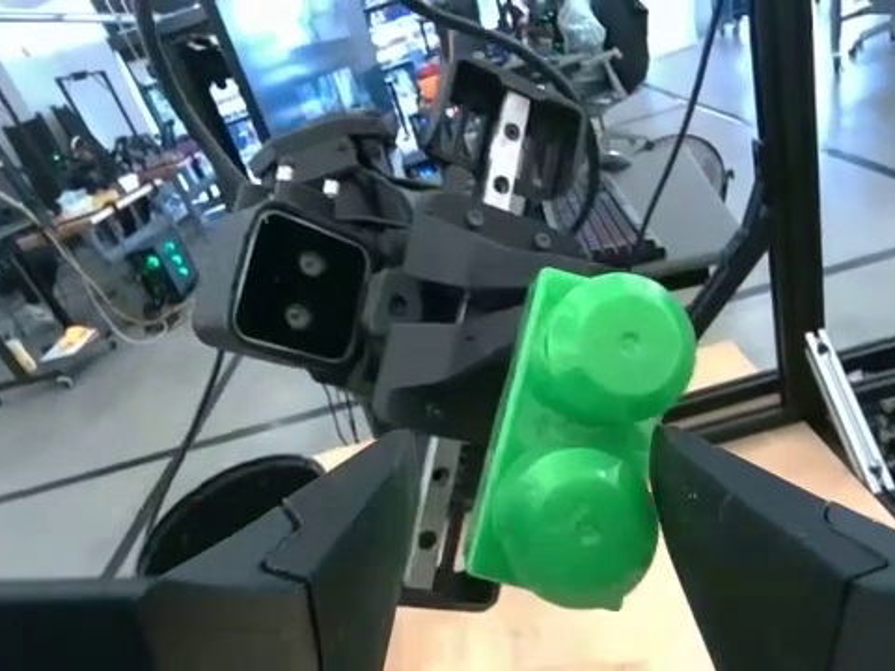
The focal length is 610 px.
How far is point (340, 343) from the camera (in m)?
0.204
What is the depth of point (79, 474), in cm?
269.8
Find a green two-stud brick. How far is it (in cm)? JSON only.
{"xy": [582, 438], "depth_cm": 10.9}
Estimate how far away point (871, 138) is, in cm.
332.5
